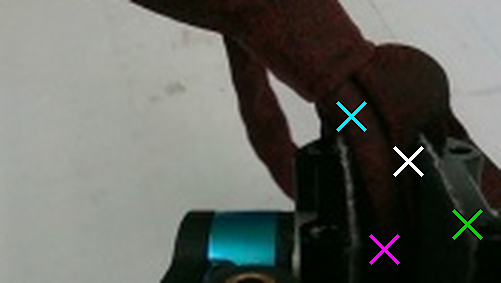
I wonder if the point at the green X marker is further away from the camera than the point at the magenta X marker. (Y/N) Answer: N.
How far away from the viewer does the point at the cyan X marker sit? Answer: 96 mm.
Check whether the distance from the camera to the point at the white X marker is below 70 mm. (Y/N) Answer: N.
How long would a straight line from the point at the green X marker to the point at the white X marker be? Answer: 25 mm.
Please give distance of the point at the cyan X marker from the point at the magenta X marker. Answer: 22 mm.
